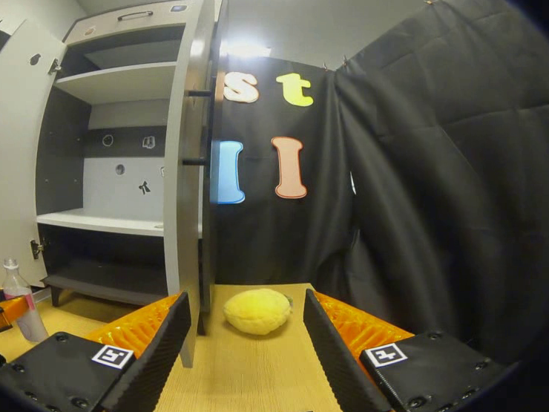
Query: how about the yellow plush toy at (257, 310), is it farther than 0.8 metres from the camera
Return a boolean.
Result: false
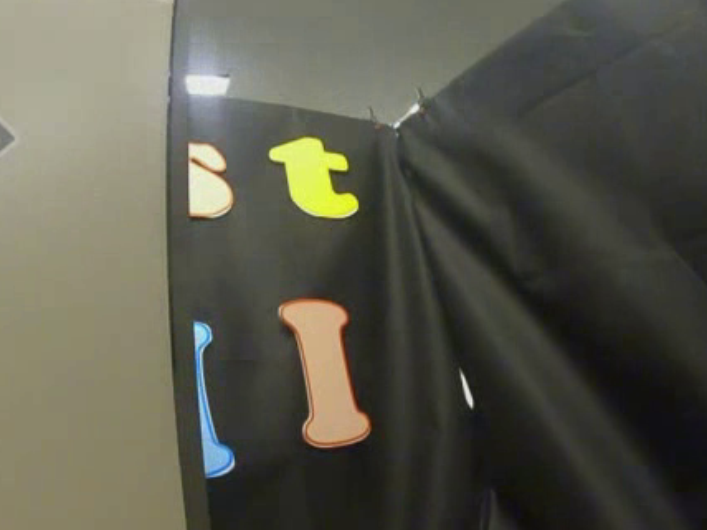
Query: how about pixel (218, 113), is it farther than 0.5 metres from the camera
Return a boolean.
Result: true
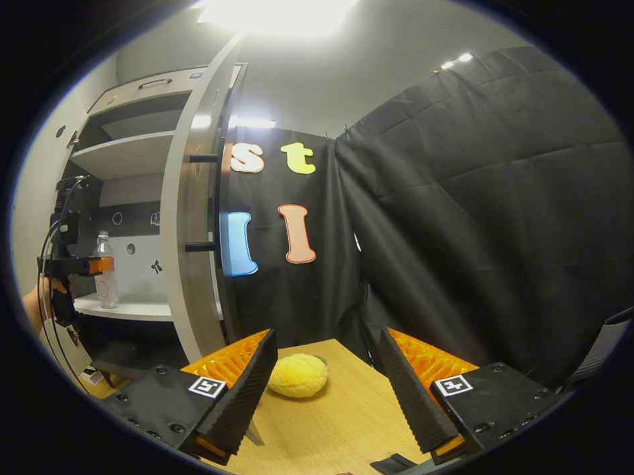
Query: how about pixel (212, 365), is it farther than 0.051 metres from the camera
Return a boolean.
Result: true
